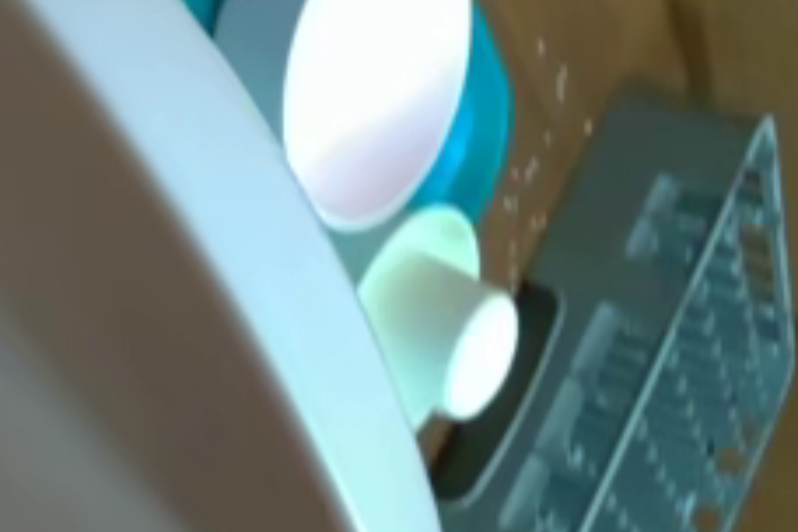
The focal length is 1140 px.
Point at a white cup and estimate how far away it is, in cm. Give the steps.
Pixel: (442, 316)
Edge pixels: (404, 221), (481, 412)
Apparent size = √((481 - 404)² + (412 - 221)²) = 206 px
True size ≈ 9.0 cm
Distance from the camera = focal length × true size / apparent size = 1140 × 9.0 / 206 = 49.8 cm
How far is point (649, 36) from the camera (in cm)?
78.8
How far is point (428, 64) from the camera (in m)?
0.450
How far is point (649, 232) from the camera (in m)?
0.730
